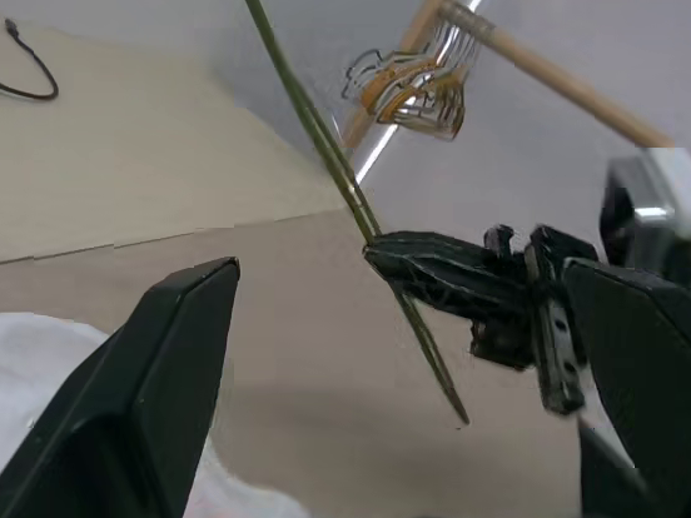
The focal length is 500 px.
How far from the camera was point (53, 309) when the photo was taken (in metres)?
0.268

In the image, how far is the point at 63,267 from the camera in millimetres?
300

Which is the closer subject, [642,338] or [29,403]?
[642,338]

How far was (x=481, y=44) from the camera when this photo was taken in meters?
0.715

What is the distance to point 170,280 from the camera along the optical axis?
86mm

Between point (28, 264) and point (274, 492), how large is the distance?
19.0cm

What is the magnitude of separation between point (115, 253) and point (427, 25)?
58.1 cm

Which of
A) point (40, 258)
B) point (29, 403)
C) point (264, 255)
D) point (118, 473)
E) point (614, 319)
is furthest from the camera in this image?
point (264, 255)

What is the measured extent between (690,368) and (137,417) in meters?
0.074

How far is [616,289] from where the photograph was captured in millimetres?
89

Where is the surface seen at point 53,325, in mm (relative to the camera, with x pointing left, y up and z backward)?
(149, -34, -252)

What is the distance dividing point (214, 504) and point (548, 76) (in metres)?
0.687

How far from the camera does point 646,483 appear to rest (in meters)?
0.078

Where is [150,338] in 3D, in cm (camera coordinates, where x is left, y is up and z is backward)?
(2.7, -1.1, -6.9)

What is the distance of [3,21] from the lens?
1.759 ft

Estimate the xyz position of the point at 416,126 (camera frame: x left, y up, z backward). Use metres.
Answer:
(-0.108, 0.201, -0.746)

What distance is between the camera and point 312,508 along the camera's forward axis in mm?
255

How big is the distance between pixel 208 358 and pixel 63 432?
2.9 cm

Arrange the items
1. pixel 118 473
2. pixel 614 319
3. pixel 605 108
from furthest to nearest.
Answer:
pixel 605 108 → pixel 614 319 → pixel 118 473

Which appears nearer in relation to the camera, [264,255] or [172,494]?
[172,494]

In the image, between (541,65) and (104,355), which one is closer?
(104,355)

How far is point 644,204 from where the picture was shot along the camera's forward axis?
0.573ft
